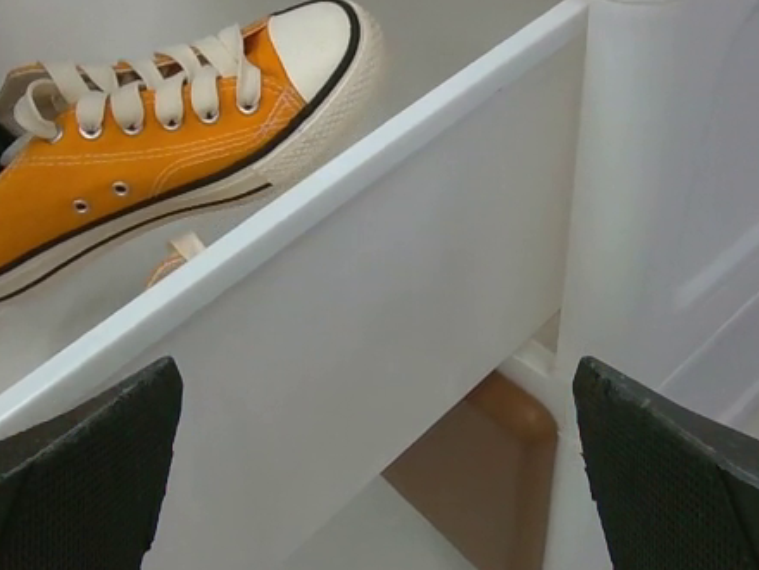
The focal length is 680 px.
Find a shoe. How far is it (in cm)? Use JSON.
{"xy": [126, 147], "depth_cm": 28.9}
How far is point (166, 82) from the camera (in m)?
0.29
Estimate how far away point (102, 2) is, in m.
0.38
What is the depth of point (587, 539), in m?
0.37
